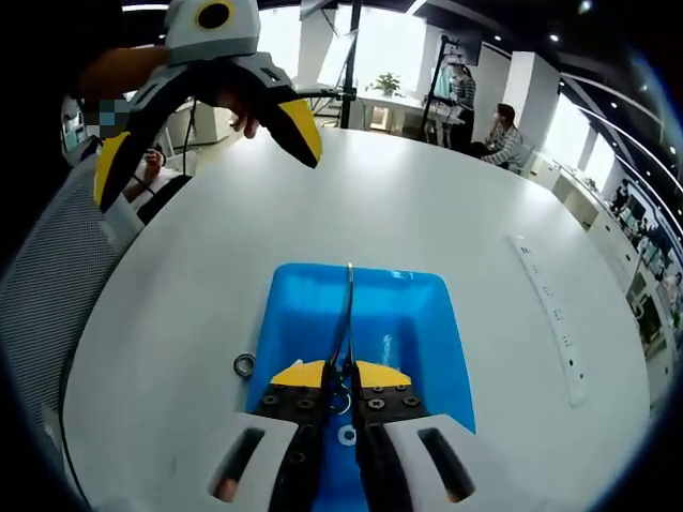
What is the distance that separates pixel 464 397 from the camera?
97 mm

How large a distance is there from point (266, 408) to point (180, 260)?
0.220 meters

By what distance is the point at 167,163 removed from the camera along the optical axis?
2.493 feet

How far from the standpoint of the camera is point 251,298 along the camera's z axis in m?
0.190

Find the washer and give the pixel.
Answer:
(243, 366)

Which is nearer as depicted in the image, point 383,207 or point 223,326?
point 223,326

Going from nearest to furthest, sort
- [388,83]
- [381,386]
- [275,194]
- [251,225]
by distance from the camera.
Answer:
[381,386]
[251,225]
[275,194]
[388,83]

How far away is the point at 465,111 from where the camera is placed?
1.639 meters

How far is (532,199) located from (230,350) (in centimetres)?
77.2

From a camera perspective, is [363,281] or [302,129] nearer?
[302,129]

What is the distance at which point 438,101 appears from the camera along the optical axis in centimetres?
133.9

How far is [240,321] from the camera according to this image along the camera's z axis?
172 millimetres

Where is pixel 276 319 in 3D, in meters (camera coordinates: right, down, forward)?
(-0.042, 0.041, 0.139)

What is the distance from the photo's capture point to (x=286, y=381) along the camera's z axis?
0.268ft

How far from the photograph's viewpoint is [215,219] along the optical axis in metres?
0.264

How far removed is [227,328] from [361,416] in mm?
145

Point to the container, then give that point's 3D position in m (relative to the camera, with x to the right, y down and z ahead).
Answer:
(411, 321), at (0.059, 0.055, 0.178)

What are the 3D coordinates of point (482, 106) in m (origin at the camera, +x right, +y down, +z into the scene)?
(2.396, -2.580, 2.683)

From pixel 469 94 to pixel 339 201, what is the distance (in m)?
2.078
